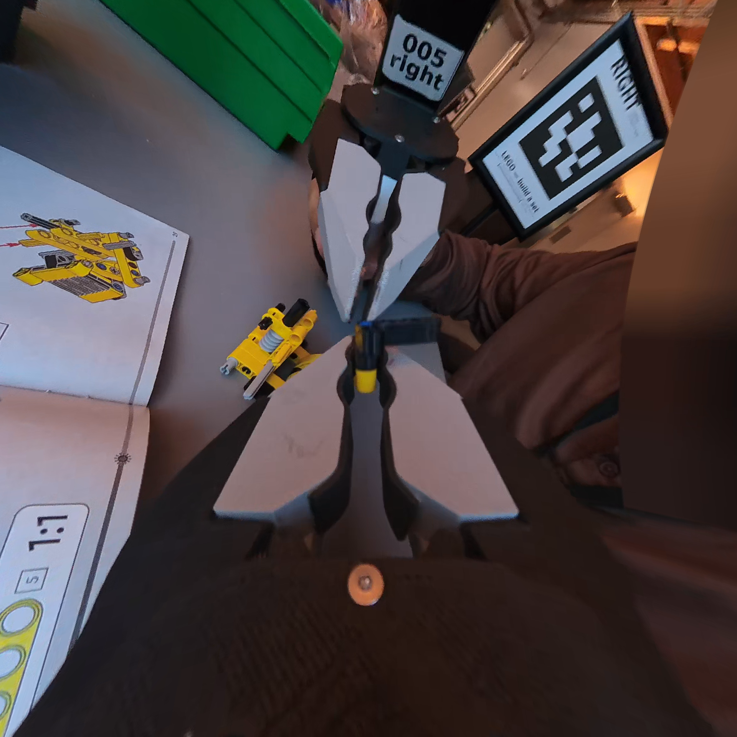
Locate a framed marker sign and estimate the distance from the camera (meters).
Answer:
(566, 131), 0.636 meters

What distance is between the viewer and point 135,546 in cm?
5.8

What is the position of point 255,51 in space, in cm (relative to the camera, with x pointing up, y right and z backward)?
(28.5, -10.2, -27.8)

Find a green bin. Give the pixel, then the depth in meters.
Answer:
(239, 60), 0.283 meters

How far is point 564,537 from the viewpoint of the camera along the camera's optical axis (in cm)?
6.0

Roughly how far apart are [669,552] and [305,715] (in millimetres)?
250

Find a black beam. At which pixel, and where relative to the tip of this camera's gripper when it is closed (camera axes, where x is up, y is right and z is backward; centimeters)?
(407, 331), offset (-0.2, 1.4, 4.2)

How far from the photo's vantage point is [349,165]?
0.511 ft

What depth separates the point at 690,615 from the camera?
0.167 meters

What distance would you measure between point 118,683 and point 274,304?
0.196 meters

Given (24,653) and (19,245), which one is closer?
(24,653)

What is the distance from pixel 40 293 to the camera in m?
0.121

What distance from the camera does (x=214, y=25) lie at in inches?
10.50

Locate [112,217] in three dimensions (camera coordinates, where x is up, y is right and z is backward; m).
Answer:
(0.079, -0.134, -0.162)

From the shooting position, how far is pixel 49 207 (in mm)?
143

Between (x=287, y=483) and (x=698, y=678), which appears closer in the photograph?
(x=287, y=483)

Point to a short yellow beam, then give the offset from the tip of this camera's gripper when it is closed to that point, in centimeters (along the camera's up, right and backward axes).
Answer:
[365, 377], offset (-1.8, -0.1, 3.4)

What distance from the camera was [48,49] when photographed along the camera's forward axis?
0.194m

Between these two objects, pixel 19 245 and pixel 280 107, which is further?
pixel 280 107

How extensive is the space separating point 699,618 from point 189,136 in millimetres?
460

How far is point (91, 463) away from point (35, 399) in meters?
0.033

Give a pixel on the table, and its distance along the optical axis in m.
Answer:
[223,207], 0.230 m

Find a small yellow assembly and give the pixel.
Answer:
(275, 347)
